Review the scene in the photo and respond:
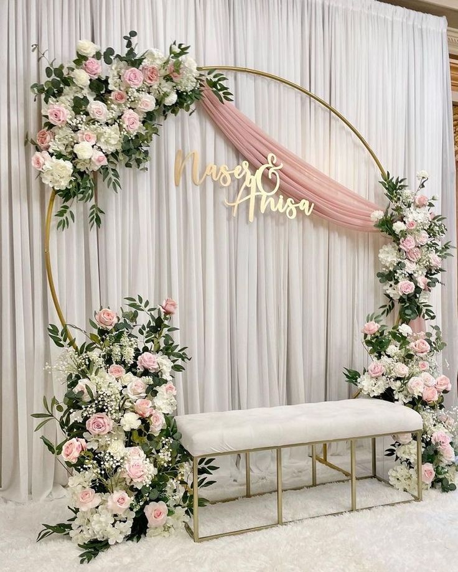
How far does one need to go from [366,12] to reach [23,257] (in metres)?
2.56

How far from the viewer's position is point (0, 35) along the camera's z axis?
291 centimetres

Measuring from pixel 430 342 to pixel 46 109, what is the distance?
2.42 metres

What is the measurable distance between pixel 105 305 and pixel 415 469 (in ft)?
5.87

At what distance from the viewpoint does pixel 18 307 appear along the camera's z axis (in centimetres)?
294

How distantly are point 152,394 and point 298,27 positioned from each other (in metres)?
2.31

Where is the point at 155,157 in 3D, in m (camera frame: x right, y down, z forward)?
(-0.39, -0.67, 3.19)

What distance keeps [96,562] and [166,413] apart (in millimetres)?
647

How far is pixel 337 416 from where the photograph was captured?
9.30 ft

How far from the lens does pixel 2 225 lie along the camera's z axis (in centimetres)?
294

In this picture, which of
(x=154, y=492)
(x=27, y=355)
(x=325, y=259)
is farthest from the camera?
(x=325, y=259)

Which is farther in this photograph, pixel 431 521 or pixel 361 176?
pixel 361 176

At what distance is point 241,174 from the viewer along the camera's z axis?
3.38 m

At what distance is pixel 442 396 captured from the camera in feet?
10.8

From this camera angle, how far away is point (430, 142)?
13.1 feet

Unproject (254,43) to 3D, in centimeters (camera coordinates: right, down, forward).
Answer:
(15, -138, 345)

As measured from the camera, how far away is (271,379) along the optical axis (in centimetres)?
346

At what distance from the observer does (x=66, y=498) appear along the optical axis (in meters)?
3.01

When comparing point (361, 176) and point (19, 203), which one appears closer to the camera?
point (19, 203)

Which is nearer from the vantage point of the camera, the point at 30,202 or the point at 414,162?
the point at 30,202

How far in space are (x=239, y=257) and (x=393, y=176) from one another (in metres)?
1.22

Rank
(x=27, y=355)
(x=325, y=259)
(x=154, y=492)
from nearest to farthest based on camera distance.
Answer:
1. (x=154, y=492)
2. (x=27, y=355)
3. (x=325, y=259)

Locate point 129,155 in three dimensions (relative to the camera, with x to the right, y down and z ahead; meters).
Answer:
(-0.49, -0.65, 3.00)
